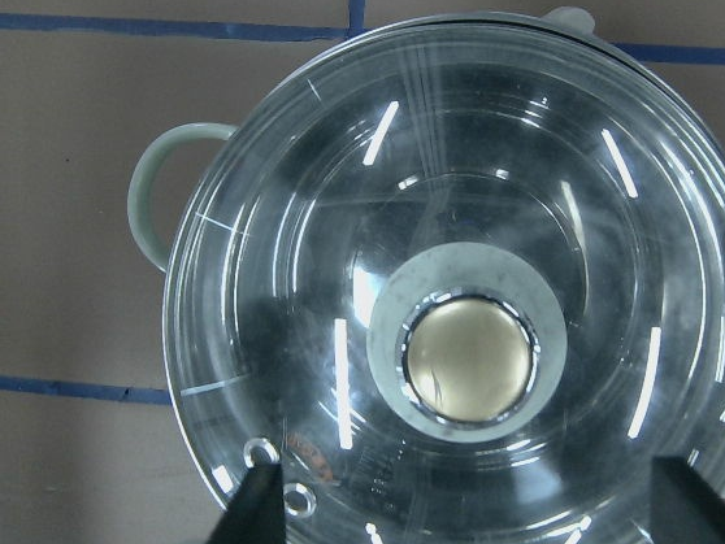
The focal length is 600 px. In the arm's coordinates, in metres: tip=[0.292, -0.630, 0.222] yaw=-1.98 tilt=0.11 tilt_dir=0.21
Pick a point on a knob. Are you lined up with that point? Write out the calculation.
Knob: pixel (467, 356)
Going straight down, the gripper lands at: (462, 437)
Error right in the picture ≈ 0.002 m
Error up in the picture ≈ 0.026 m
Picture right, in the arm's axes = (cos(yaw), sin(yaw)) = (cos(-1.98), sin(-1.98)) = (-0.398, -0.917)
Picture up, in the arm's axes = (-sin(yaw), cos(yaw)) = (0.917, -0.398)
Move = error right · picture right + error up · picture up = 0.002 · (-0.398, -0.917) + 0.026 · (0.917, -0.398) = (0.023, -0.012) m
New position = tip + move = (0.292, -0.630) + (0.023, -0.012) = (0.315, -0.642) m
Distance to move = √(0.023² + (-0.012)²) = 0.026 m
Lined up (within 0.02 m)? 0.026 ≥ 0.02, so no
